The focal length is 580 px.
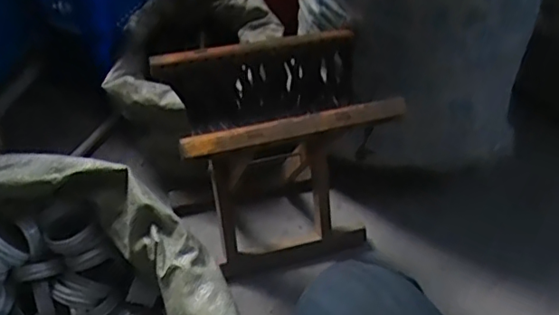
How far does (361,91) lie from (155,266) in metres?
0.532

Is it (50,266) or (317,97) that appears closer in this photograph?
(50,266)

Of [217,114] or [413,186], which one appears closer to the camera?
[217,114]

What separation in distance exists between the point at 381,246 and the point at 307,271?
14.7 centimetres

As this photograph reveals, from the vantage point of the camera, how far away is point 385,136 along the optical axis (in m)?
1.092

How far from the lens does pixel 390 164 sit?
116.2cm

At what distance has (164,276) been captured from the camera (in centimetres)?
57.4

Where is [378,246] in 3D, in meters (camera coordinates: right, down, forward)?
(0.182, 0.164, 1.060)

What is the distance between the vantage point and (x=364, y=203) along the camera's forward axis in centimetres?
127.8

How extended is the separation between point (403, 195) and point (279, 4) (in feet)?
1.689

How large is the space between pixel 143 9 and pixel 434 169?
27.56 inches

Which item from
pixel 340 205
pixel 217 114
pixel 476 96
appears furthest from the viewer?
pixel 340 205

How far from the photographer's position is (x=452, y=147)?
111.8 cm

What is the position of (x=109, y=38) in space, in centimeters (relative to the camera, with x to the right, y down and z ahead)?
(-35.8, -25.1, 121.7)

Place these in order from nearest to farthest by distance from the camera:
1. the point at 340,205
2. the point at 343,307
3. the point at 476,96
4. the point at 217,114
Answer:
the point at 343,307
the point at 217,114
the point at 476,96
the point at 340,205

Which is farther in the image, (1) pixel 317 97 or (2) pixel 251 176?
(2) pixel 251 176

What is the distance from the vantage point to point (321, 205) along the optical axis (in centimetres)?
103.5

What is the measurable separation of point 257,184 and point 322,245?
19.3cm

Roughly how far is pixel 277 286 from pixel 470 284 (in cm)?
33.4

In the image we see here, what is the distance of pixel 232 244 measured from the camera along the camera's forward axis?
1.001 m

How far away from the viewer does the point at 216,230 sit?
1047 millimetres

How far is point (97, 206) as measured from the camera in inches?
24.65

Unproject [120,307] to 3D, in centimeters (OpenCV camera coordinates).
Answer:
(-18.5, 17.4, 67.2)
